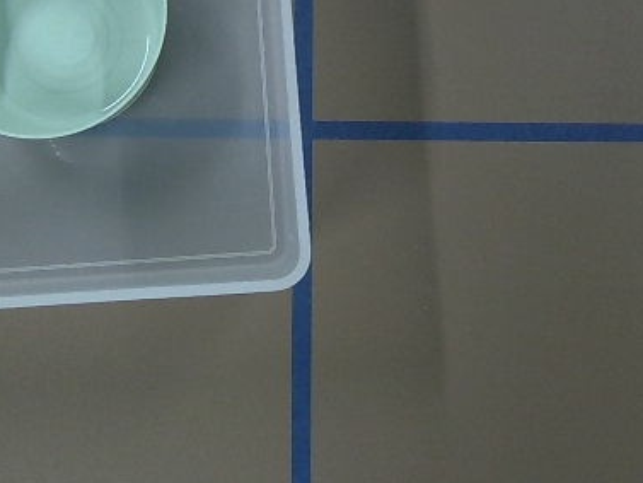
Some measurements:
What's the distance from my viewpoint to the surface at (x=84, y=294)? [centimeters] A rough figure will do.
30
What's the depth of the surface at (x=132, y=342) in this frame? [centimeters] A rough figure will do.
41
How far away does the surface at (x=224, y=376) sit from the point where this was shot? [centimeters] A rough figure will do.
41
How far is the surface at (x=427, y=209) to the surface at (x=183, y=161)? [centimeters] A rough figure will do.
13
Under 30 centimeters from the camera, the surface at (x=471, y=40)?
no
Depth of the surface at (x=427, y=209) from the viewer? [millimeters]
413
